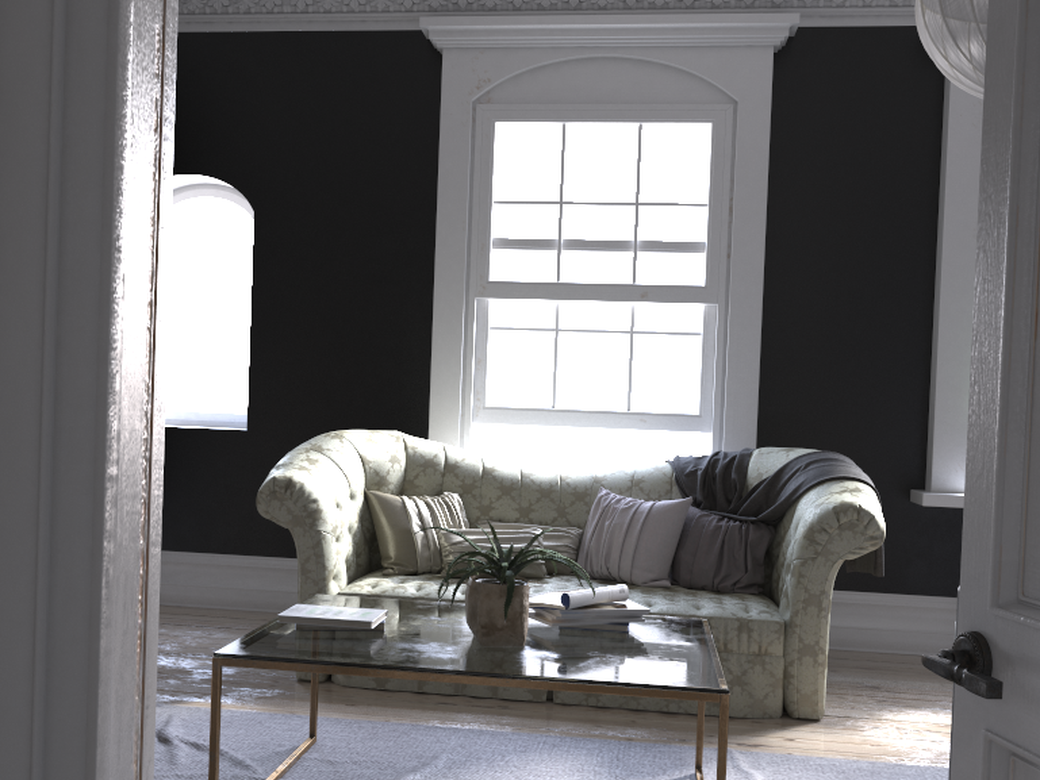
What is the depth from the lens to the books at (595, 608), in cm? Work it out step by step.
Edges: (545, 609), (650, 609)
Actual size across the line of sight ≈ 35.4 cm
Apparent size = 650 − 545 = 105 px
Focal length ≈ 1200 px
Distance from the camera = focal length × actual size ÷ apparent size = 1200 × 35.4 ÷ 105 = 404.6 cm
